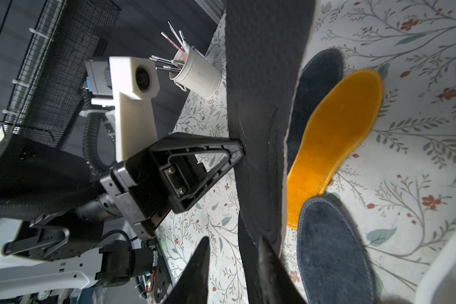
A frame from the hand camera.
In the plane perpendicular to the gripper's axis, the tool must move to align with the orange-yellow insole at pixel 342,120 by 5.9 in right and 0.5 in up.
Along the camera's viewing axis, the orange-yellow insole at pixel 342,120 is 9.6 in out.
